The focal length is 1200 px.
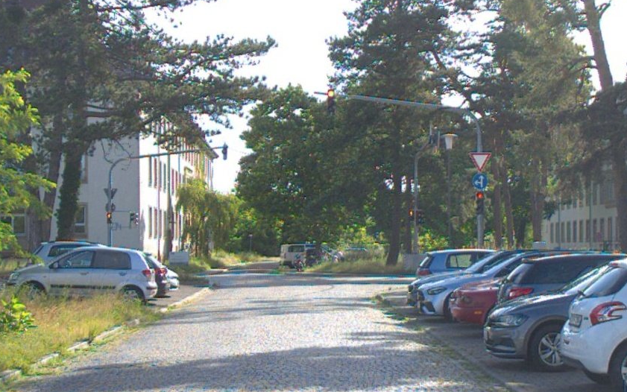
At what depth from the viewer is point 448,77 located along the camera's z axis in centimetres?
7065

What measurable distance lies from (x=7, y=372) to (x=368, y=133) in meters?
61.4

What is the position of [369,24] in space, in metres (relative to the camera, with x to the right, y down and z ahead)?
(3.37, -9.79, 72.46)

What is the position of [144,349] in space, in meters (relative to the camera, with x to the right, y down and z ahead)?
(-2.66, 2.30, 18.85)

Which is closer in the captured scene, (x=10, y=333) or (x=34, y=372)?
(x=34, y=372)

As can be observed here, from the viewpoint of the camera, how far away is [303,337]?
2052cm

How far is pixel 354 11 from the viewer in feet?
243

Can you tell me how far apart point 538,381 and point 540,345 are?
4.26ft

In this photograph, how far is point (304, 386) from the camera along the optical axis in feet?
43.5

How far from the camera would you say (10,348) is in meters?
16.6

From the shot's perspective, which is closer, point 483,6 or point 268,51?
point 268,51

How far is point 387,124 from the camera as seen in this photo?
71598 mm

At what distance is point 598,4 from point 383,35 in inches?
1150

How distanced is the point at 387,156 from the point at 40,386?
2391 inches

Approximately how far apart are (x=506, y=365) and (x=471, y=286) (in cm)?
559

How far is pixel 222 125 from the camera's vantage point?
166 feet

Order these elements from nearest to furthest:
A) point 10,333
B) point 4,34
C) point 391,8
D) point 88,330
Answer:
point 10,333, point 88,330, point 4,34, point 391,8

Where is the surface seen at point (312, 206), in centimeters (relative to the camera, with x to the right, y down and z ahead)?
(-8, 57, 7197)

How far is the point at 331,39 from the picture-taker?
75.5 m

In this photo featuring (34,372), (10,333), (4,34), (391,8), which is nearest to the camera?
(34,372)

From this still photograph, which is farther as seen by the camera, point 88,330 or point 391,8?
point 391,8

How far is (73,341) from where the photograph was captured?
19.4 m

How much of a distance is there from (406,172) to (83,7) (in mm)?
24932
